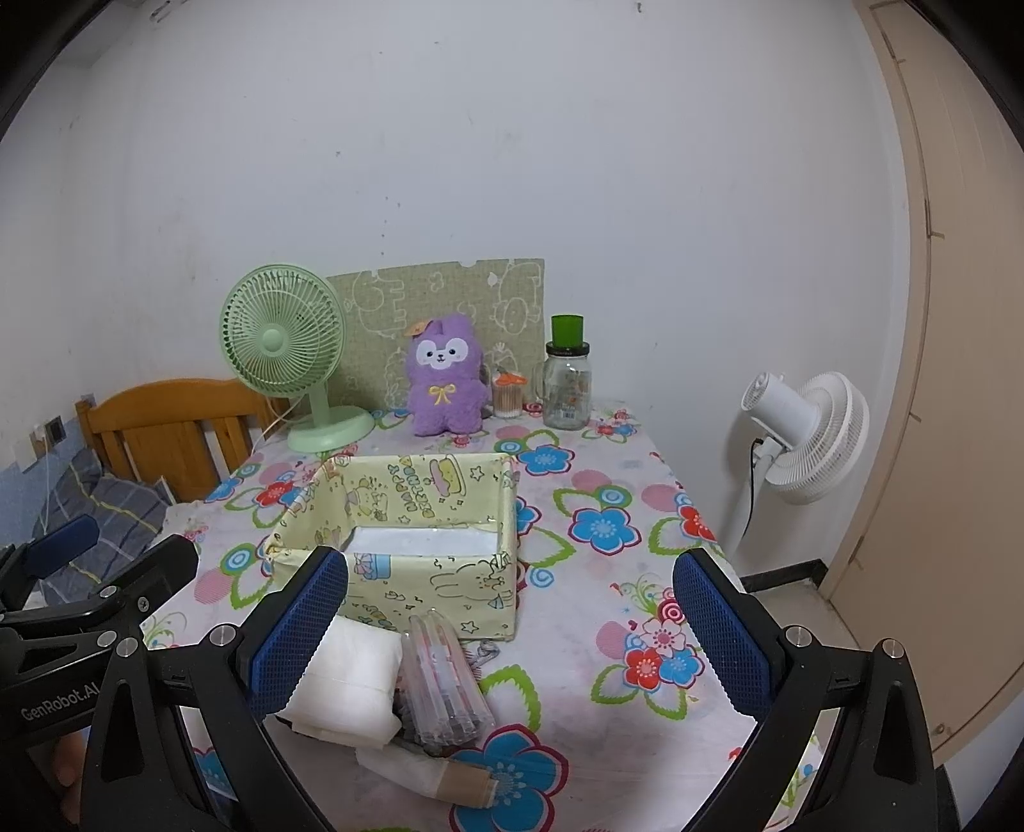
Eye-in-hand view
(1) Would pushing the white fan at [816, 425] to the left, as seen from the camera, move it toward the purple plush at [449, 394]?
Solution: yes
(2) If a cover slid in from the right edge of the image, would the white fan at [816, 425] be hidden before or after the purple plush at [449, 394]?
Solution: before
